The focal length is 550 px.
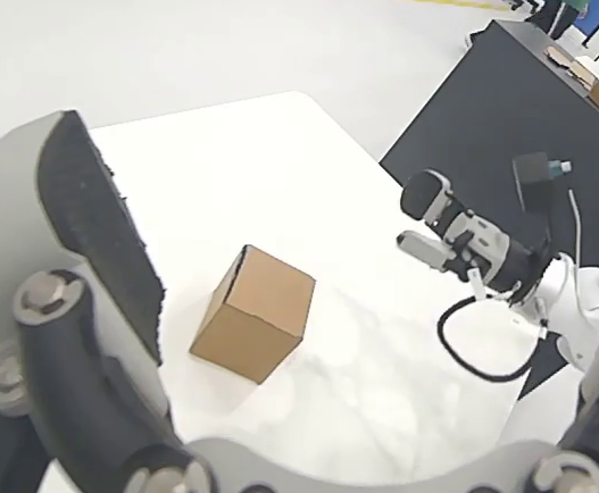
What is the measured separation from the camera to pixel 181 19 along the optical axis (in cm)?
221.2

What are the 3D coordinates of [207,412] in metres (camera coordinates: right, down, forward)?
(-0.081, 0.147, 0.541)

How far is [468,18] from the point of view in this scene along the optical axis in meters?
4.674

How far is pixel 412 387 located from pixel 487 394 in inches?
4.63

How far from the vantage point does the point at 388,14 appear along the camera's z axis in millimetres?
3599

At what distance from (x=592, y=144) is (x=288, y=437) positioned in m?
0.995

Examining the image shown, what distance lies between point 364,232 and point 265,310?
1.030 ft

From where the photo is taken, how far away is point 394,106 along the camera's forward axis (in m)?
2.737

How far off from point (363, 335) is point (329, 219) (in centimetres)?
18.0

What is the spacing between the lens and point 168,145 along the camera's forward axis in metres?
0.725

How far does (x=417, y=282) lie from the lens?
791 mm

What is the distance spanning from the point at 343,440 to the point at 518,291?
230mm

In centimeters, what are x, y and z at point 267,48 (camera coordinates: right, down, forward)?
(-15.7, -90.4, 243.2)

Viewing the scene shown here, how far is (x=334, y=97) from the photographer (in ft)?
8.120

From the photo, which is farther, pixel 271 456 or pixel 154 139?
pixel 154 139

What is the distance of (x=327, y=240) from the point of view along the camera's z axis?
757 millimetres

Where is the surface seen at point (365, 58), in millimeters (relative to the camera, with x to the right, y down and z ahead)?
(360, -1046, 2926)

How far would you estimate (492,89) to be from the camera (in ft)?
4.157

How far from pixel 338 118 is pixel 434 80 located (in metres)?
1.213
